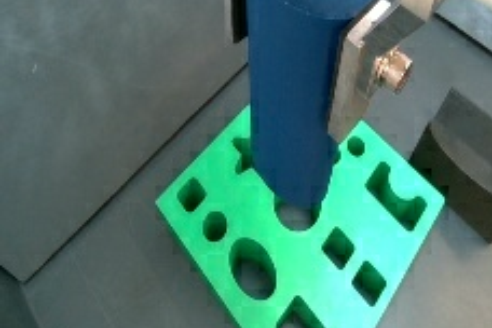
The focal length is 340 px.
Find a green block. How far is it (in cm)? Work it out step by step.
Location: (326, 281)
Endpoints: (232, 313), (393, 152)
Size in pixels = sqrt((393 - 232)^2 + (313 - 152)^2) = 228 px
Real size: about 22.8 cm
Depth = focal length * real size / size in pixels = 340 * 22.8 / 228 = 34.0 cm
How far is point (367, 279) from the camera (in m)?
0.361
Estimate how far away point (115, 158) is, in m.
0.418
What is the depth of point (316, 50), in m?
0.133
